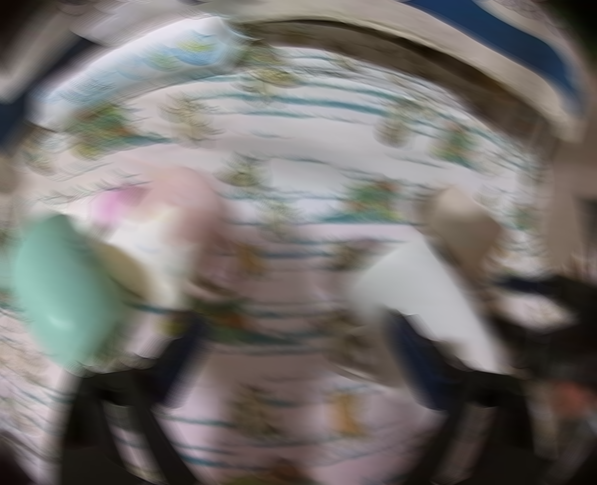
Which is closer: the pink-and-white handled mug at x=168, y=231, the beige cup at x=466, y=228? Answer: pink-and-white handled mug
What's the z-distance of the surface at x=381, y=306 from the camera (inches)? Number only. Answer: 4.9
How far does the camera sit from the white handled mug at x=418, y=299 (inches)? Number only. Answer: 4.6
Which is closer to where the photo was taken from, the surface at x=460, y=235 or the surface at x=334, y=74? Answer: surface at x=334, y=74
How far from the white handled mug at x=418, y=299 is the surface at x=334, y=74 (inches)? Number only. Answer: 7.8
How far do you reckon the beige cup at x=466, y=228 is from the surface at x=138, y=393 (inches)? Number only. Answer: 11.1
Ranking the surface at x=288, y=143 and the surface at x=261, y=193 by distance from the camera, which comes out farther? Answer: surface at x=261, y=193
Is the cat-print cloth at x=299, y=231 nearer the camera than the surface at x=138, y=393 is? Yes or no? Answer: no
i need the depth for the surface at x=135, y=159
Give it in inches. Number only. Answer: 6.7
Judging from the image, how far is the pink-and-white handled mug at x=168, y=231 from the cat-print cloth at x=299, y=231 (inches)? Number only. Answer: 5.4
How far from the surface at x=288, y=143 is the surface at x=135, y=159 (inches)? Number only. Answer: 6.0
